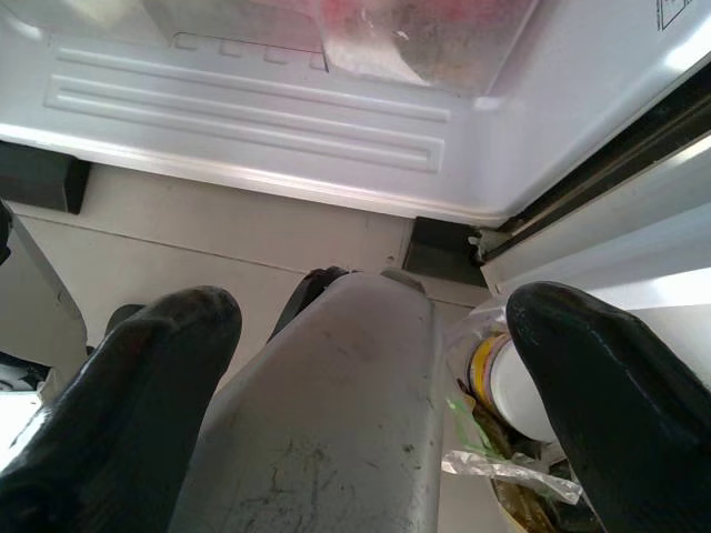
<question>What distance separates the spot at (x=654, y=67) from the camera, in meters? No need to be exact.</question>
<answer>~0.18 meters</answer>
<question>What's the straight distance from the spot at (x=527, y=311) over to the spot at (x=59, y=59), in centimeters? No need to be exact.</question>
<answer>~57 centimeters</answer>
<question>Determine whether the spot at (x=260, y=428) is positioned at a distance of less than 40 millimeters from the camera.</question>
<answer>No</answer>
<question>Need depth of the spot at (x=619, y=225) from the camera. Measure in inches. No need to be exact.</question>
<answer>~8 inches</answer>
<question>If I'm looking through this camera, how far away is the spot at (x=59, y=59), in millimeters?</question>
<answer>~477 millimeters</answer>
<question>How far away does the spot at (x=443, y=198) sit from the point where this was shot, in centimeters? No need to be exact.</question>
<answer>~43 centimeters</answer>
